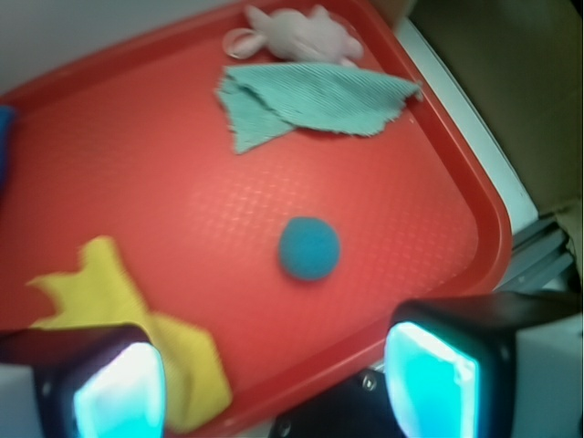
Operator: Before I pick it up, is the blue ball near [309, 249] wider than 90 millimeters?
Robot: no
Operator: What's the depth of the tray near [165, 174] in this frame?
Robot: approximately 22.3 centimeters
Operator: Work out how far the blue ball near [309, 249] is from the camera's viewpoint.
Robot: approximately 18.2 centimeters
